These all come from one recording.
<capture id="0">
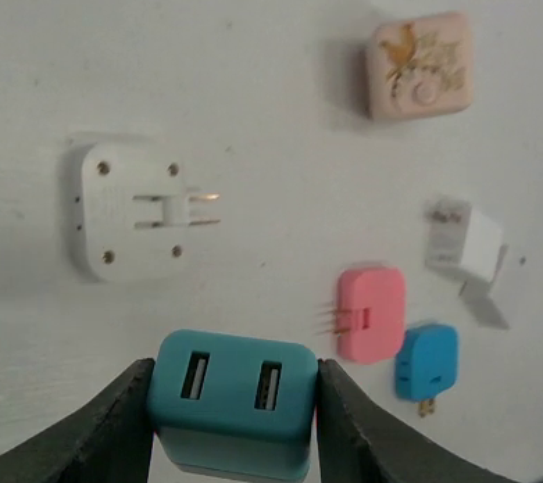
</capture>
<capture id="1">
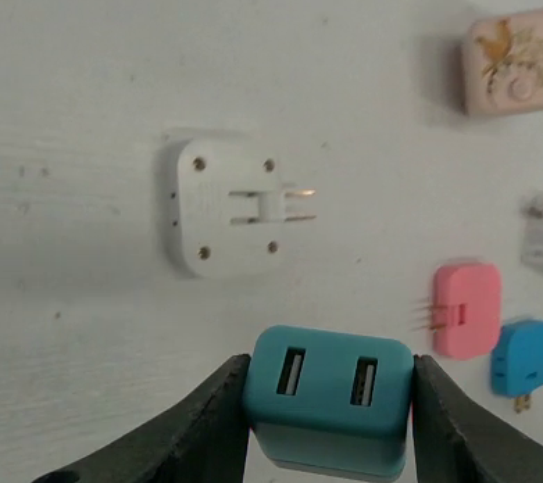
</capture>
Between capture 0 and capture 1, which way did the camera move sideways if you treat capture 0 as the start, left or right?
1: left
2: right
1: left
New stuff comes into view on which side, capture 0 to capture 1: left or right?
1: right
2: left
2: left
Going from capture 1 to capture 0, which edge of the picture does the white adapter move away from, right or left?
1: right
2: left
1: right
